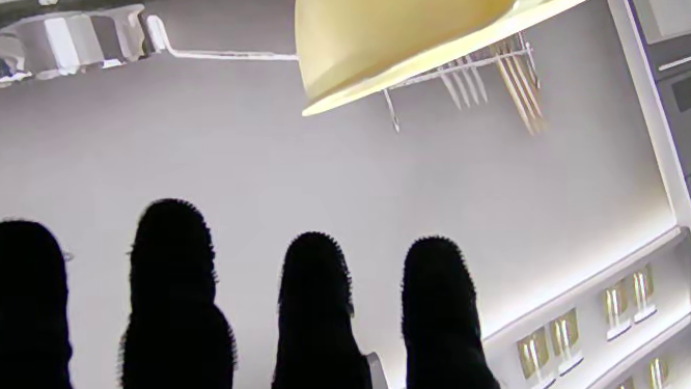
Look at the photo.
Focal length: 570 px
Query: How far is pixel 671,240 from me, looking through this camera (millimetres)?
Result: 773 millimetres
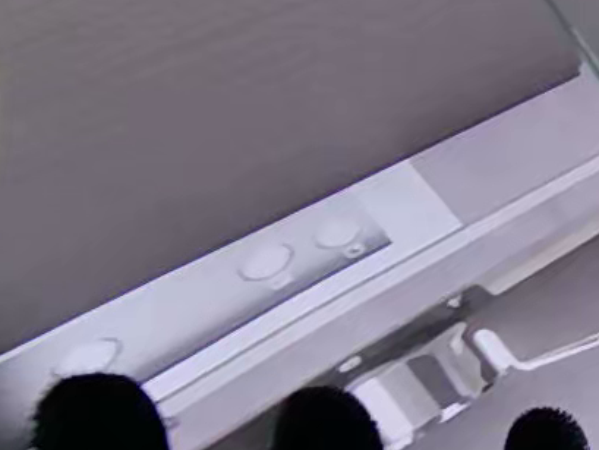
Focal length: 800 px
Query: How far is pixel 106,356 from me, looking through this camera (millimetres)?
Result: 450 millimetres
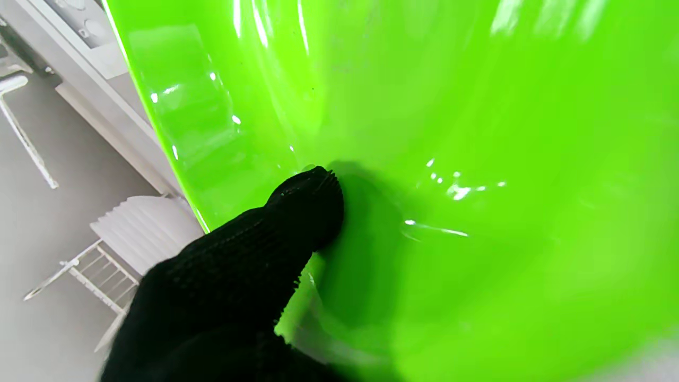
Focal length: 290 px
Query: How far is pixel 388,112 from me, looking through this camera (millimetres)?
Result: 96 millimetres
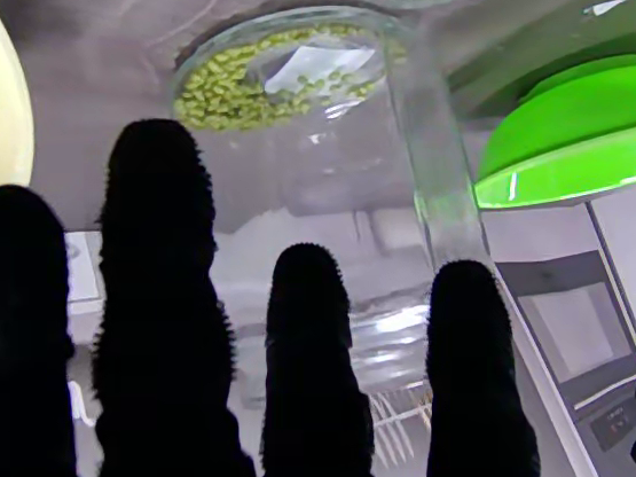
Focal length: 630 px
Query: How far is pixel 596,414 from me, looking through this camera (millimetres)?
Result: 924 millimetres
